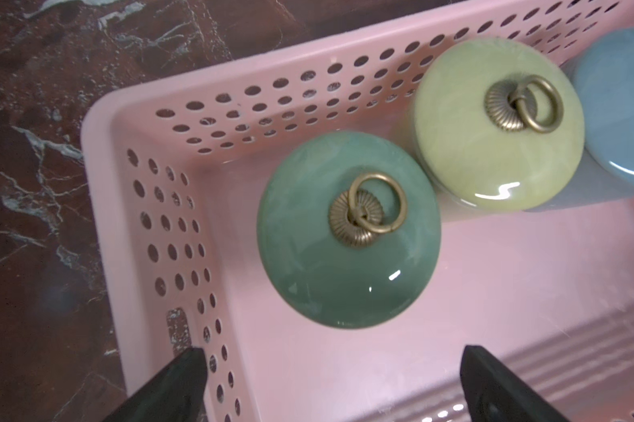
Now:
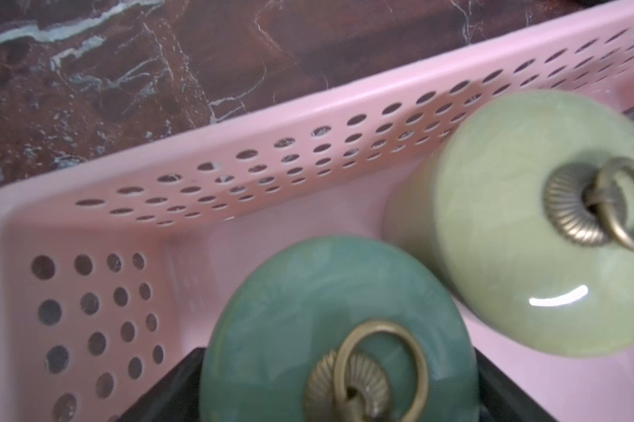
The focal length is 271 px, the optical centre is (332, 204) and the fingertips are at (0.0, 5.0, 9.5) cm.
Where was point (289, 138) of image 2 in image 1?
[312, 72]
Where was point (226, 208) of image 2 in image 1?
[253, 143]
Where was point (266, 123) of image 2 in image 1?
[295, 56]
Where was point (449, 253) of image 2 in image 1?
[423, 141]
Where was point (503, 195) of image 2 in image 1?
[459, 101]
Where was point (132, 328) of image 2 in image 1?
[184, 224]
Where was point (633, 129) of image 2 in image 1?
[544, 59]
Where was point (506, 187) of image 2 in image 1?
[461, 96]
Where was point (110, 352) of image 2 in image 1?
[173, 232]
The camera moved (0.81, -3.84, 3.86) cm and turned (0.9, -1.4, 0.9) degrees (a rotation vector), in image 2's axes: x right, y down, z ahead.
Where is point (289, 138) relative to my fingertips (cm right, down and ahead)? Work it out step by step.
Same point in image 1: (312, 72)
Lens distortion: small, but non-square pixels can throw off triangulation
Depth ~ 10.8 cm
Right of the camera = (x - centre x) * depth / focal length = (289 - 332) * 10.8 / 271 = -1.7 cm
Down from the camera = (y - centre y) * depth / focal length = (138 - 204) * 10.8 / 271 = -2.6 cm
Offset = (right, down, depth) - fingertips = (-1.7, -2.6, 10.8) - (0.0, 5.0, 9.5) = (-1.7, -7.6, 1.3) cm
Between the fingers? no
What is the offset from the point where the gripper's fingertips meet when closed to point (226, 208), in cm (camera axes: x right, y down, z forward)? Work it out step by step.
Same point in image 1: (253, 143)
Lens distortion: small, but non-square pixels can throw off triangulation
Depth ~ 15.1 cm
Right of the camera = (x - centre x) * depth / focal length = (226 - 332) * 15.1 / 271 = -5.9 cm
Down from the camera = (y - centre y) * depth / focal length = (208 - 204) * 15.1 / 271 = 0.2 cm
Offset = (right, down, depth) - fingertips = (-5.9, 0.2, 15.1) - (0.0, 5.0, 9.5) = (-5.9, -4.8, 5.6) cm
Between the fingers? no
